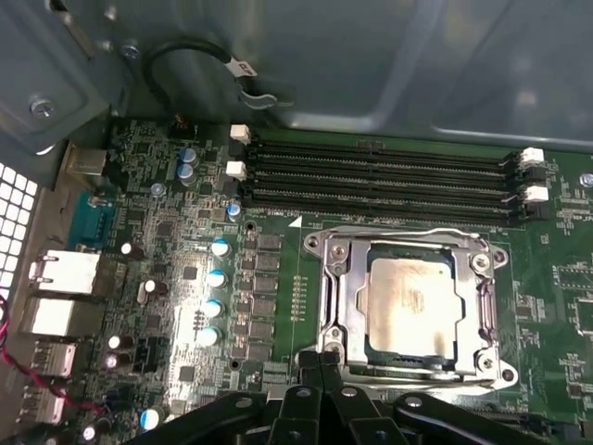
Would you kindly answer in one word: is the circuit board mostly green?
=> Yes
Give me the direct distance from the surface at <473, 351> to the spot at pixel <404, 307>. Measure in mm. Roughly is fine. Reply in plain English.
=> The straight-line distance between the surface at <473, 351> and the spot at pixel <404, 307> is 37 mm.
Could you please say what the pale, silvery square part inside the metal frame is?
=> It is a computer processor (CPU).
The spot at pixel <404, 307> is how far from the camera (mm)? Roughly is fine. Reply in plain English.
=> The spot at pixel <404, 307> appears at a camera distance of 169 mm.
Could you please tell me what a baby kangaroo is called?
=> A joey
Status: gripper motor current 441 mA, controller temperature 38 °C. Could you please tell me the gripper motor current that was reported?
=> The reported gripper motor current is 441 mA.
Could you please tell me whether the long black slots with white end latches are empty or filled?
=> The long black slots are empty.
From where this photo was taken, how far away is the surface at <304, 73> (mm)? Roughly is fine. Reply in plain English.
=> The distance between the lens and the surface at <304, 73> is 166 mm.
